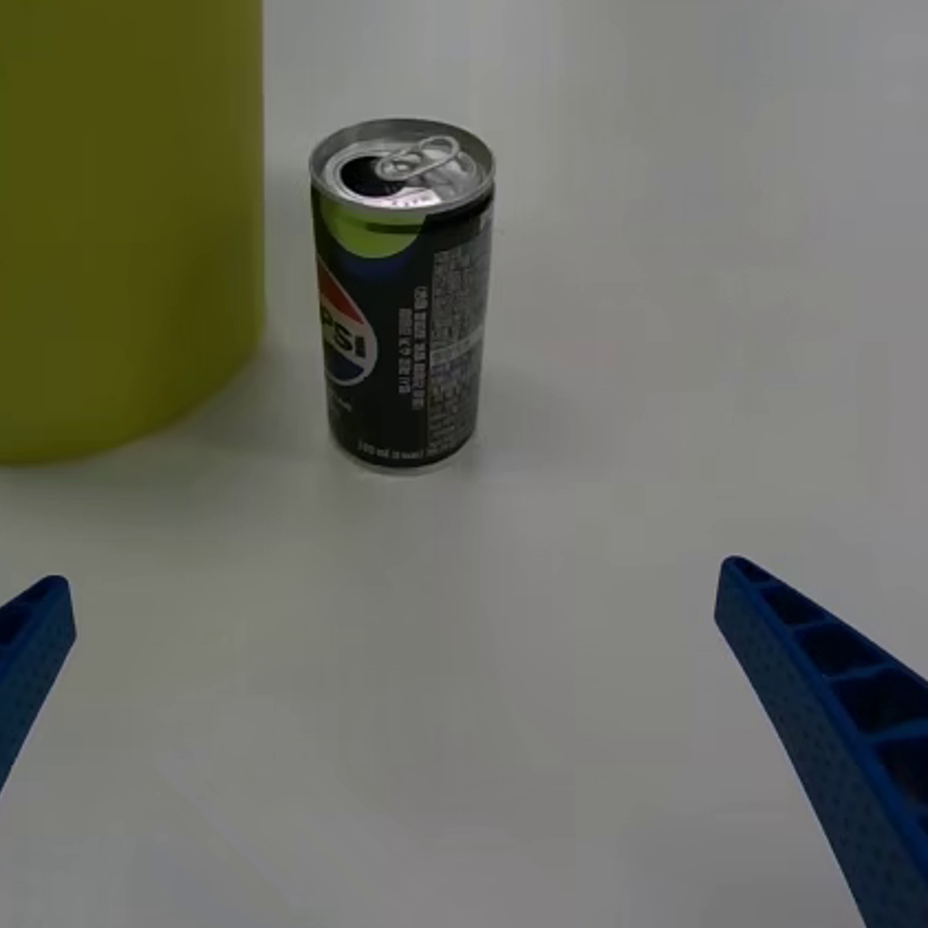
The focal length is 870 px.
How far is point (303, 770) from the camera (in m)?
0.213
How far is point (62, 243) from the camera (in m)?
0.242
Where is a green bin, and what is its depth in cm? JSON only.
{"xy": [67, 34], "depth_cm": 20.6}
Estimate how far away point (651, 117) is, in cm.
47.8
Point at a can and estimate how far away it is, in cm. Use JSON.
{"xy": [402, 292], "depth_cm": 23.9}
